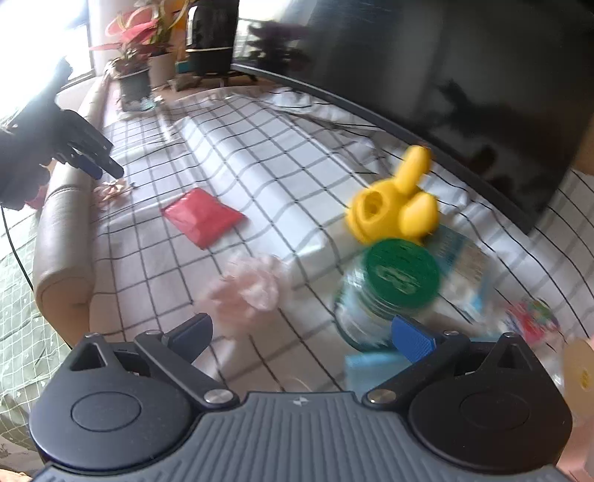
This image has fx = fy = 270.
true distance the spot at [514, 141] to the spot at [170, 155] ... 51.0 cm
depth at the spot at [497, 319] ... 23.4 cm
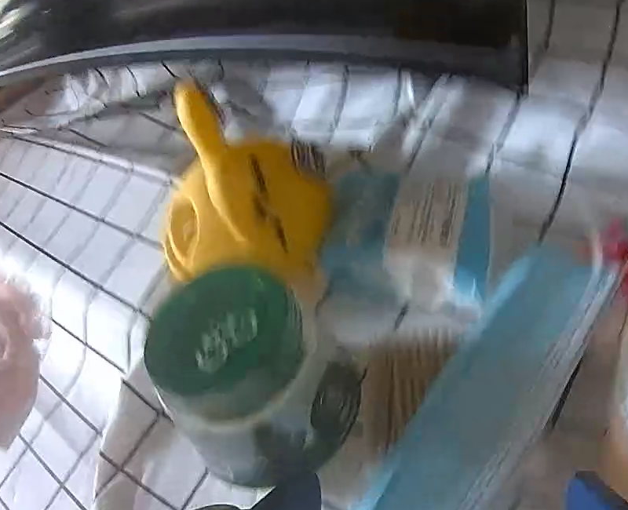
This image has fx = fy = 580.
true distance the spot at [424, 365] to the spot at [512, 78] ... 14.4 cm
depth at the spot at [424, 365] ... 25.6 cm
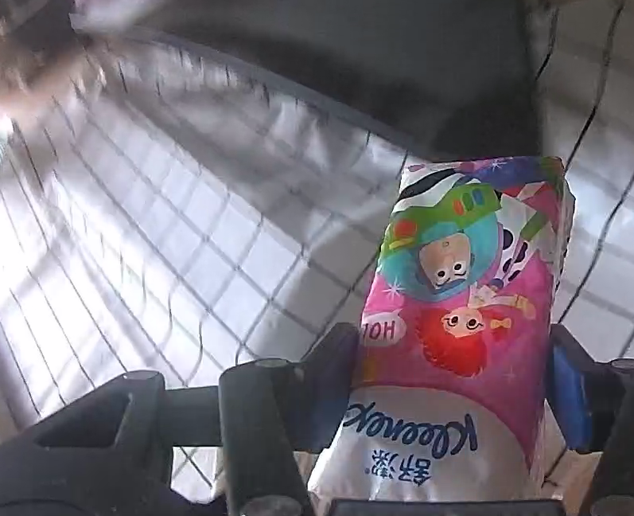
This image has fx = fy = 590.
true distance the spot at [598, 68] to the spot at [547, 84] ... 4.2 cm
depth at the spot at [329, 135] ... 50.4 cm
